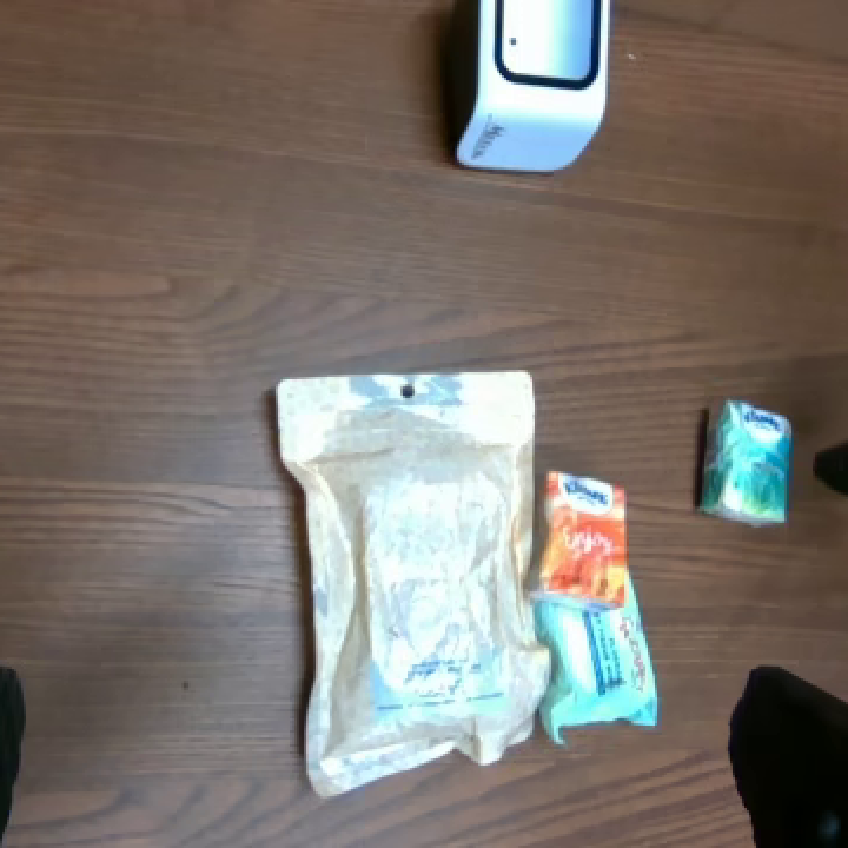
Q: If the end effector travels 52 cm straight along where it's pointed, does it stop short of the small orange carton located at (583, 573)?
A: No
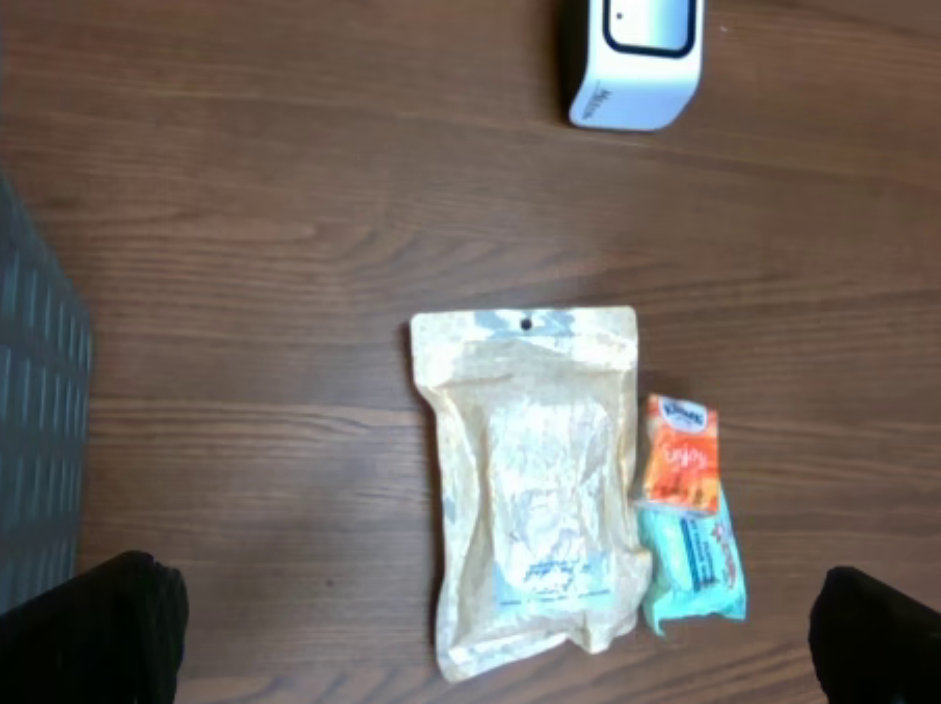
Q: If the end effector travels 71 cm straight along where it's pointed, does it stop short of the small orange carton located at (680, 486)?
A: No
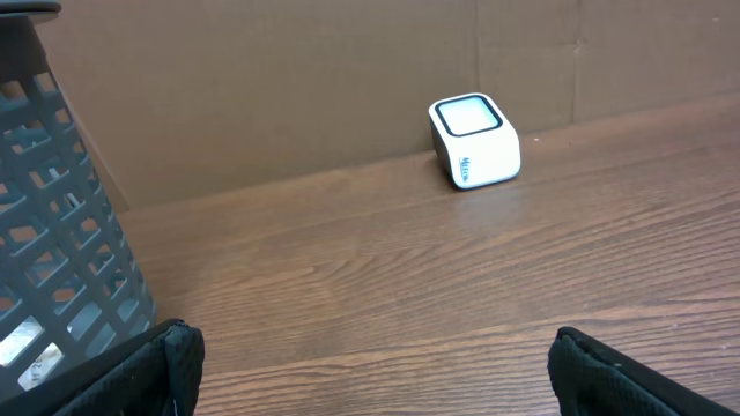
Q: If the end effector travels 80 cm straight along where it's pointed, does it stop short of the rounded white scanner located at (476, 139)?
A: No
